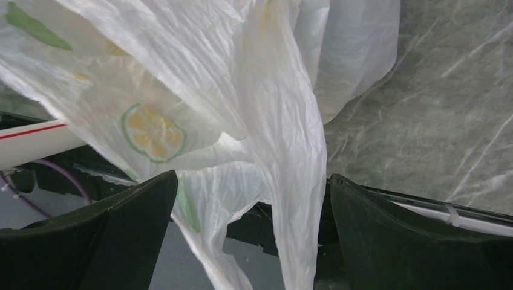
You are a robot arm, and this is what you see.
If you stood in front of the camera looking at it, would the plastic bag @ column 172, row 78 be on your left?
No.

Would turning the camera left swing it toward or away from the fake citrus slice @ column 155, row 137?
Toward.

